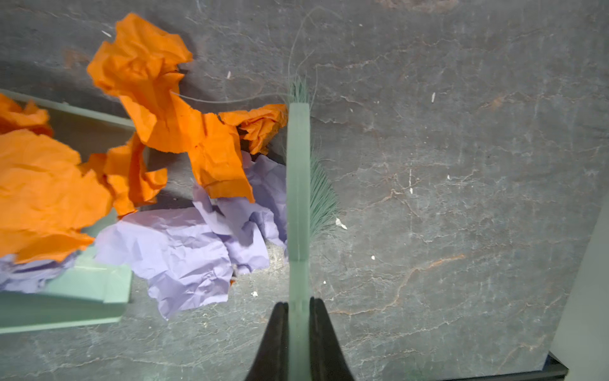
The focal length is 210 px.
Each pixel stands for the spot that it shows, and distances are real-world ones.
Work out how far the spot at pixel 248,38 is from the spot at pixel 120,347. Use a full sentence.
The 3D distance between the spot at pixel 248,38 and the spot at pixel 120,347 comes to 10.3 in.

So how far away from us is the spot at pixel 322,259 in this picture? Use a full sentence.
The spot at pixel 322,259 appears at a camera distance of 8.4 in.

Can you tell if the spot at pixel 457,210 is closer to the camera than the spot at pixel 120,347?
Nope

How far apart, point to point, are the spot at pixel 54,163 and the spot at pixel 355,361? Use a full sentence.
The distance of the spot at pixel 54,163 from the spot at pixel 355,361 is about 12.2 in.

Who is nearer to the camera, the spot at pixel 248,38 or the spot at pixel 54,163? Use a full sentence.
Comparing the spot at pixel 248,38 and the spot at pixel 54,163, the smaller distance from the camera belongs to the spot at pixel 54,163.

